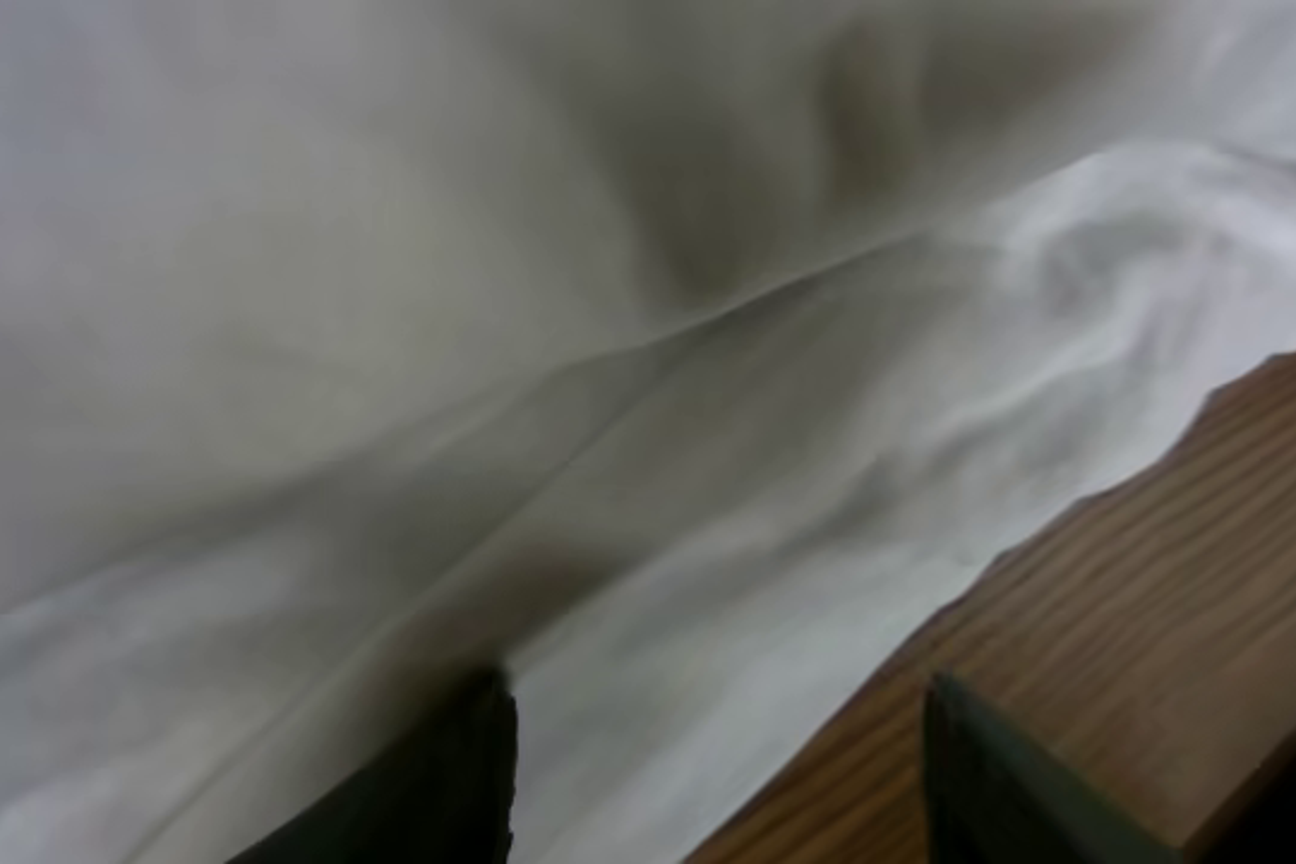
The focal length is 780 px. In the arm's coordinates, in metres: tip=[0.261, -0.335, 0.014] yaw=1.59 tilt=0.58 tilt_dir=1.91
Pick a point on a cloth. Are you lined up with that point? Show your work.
Cloth: at (560, 334)
Spot straight below the gripper: (626, 616)
Gap right in the image ~ -0.008 m
Gap up in the image ~ 0.043 m
Image right, in the arm's axes = (cos(yaw), sin(yaw)) = (cos(1.59), sin(1.59)) = (-0.019, 1.000)
Image up, in the arm's axes = (-sin(yaw), cos(yaw)) = (-1.000, -0.019)
Move = gap right * image right + gap up * image up = -0.008 * (-0.019, 1.000) + 0.043 * (-1.000, -0.019) = (-0.043, -0.009) m
Goal = tip + move = (0.261, -0.335) + (-0.043, -0.009) = (0.218, -0.344) m
Length of the move = sqrt((-0.043)**2 + (-0.009)**2) = 0.044 m
Lined up (within 0.02 m)? 0.044 >= 0.02, so no
